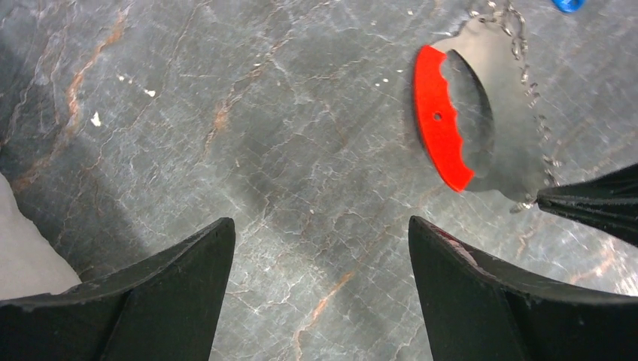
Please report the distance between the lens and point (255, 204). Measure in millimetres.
about 266 millimetres
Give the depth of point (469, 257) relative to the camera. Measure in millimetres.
about 96 millimetres
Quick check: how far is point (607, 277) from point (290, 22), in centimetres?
about 35.8 centimetres
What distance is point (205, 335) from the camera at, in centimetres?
about 11.3 centimetres
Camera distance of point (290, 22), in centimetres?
about 25.0 centimetres
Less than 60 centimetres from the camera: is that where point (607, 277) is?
yes
